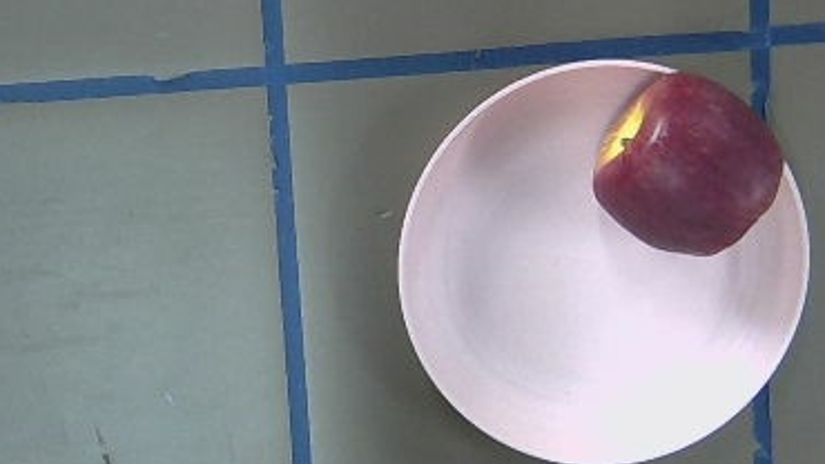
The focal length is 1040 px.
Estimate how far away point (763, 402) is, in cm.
53.6
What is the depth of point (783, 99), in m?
0.52
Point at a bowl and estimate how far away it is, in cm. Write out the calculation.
Location: (591, 346)
Edges: (446, 137), (749, 400)
Size in pixels = √((749 - 446)² + (400 - 137)²) = 401 px
Real size ≈ 19.6 cm
Distance = focal length × real size / size in pixels = 1040 × 19.6 / 401 = 50.8 cm
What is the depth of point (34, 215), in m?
0.53
